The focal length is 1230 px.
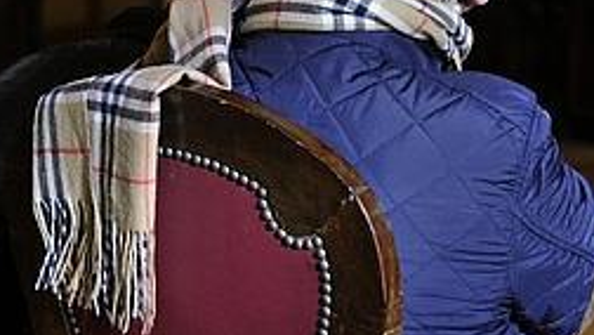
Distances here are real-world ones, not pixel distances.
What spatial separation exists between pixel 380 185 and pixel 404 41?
137mm

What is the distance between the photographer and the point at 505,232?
1018 millimetres

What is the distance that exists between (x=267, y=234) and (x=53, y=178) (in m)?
0.19

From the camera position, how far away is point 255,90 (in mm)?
999

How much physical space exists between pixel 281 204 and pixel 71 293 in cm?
21

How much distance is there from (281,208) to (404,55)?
21 centimetres

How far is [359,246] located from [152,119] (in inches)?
7.2

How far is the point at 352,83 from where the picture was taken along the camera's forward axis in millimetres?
981

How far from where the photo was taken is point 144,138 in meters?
0.91

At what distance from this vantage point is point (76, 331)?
1042 mm

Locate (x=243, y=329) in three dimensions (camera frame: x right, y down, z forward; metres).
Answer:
(-0.04, 0.12, 0.95)

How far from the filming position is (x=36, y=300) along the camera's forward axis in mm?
1049

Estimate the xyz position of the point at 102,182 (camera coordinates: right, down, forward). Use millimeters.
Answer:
(-151, 12, 947)

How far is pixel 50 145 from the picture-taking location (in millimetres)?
968

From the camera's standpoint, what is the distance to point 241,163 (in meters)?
0.89

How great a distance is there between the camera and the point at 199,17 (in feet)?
3.35

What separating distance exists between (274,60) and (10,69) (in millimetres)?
416

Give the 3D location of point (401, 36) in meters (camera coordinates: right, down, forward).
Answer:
(0.09, -0.11, 1.03)
